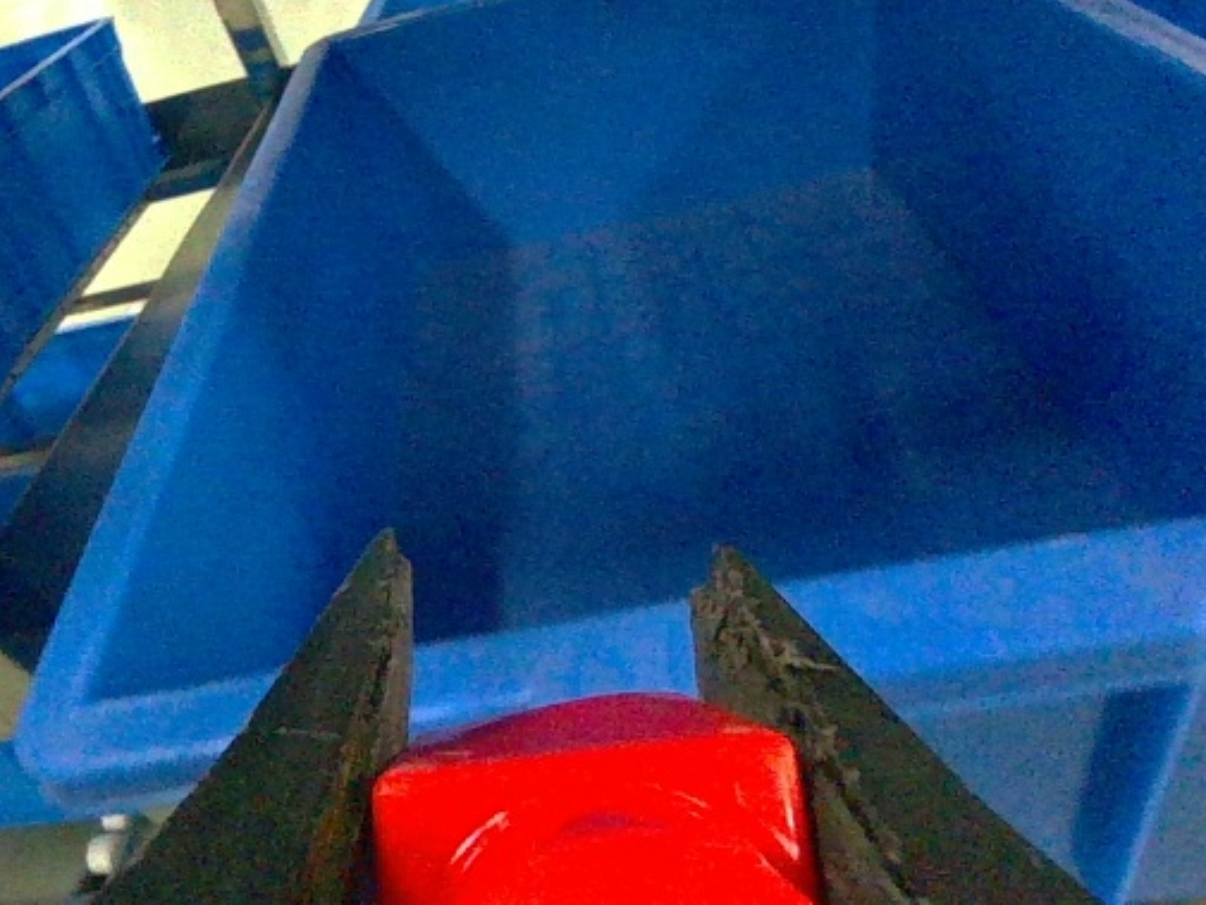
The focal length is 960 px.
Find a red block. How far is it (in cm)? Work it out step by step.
Pixel: (591, 810)
Edges: (373, 798), (805, 798)
Apparent span = 805 - 373 = 432 px
Real span ≈ 3.2 cm
Distance from the camera = focal length × real span / apparent span = 960 × 3.2 / 432 = 7.1 cm
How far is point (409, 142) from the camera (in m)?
0.621
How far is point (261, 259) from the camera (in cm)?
37.8
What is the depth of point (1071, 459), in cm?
40.7
